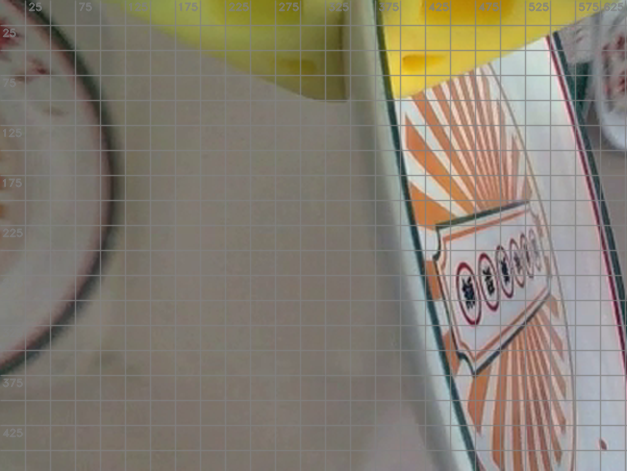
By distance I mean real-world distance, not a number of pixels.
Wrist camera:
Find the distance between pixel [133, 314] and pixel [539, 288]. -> 230 mm.
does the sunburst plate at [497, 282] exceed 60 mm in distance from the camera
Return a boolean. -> True
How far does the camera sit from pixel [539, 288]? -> 167 mm.
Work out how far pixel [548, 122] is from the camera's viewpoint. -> 196 mm.
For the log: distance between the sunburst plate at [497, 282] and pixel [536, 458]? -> 38 mm.
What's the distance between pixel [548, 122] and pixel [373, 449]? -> 116 mm.
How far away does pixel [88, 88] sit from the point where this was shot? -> 318 mm.
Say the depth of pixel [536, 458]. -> 130 mm.
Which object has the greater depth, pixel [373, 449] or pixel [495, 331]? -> Pixel [373, 449].
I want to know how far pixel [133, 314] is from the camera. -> 340 mm.
